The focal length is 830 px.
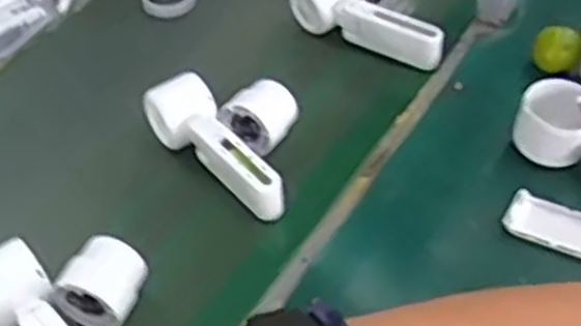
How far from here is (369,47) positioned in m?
0.834

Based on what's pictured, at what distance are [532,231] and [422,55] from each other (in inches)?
9.40

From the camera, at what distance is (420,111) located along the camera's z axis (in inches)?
28.80

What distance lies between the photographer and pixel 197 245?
72.4cm

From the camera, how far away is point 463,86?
765 millimetres

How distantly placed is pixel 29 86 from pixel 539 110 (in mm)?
533

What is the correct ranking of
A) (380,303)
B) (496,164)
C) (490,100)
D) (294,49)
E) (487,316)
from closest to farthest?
(487,316), (380,303), (496,164), (490,100), (294,49)

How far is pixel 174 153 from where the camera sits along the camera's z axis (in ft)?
2.452

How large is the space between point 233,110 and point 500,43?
0.923ft

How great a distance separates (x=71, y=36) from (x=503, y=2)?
1.517 ft

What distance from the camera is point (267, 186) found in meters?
0.658

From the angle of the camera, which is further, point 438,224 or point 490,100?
point 490,100

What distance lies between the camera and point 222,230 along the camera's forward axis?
2.373ft

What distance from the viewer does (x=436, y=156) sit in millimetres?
693

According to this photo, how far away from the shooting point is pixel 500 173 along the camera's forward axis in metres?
0.683

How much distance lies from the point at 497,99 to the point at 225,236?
27.9cm

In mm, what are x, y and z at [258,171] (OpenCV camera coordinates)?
(-26, 7, 668)

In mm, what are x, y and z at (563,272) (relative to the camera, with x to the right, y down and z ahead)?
(199, 79, 617)

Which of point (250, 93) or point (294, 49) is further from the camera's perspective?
point (294, 49)

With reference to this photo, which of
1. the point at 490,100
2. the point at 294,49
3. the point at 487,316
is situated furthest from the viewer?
the point at 294,49

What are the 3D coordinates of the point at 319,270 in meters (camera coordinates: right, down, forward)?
(0.022, 0.080, 0.627)

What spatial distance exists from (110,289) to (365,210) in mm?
201

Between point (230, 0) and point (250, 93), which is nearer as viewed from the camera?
point (250, 93)
